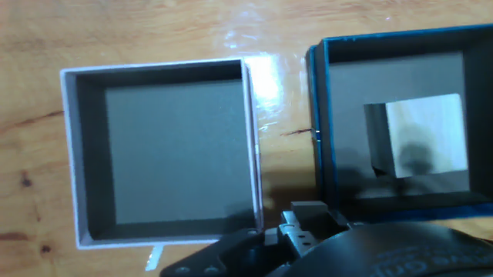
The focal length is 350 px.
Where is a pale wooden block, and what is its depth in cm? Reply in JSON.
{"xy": [417, 137], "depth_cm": 27.6}
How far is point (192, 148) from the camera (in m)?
0.346
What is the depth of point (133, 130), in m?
0.347
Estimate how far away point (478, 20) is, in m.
0.338
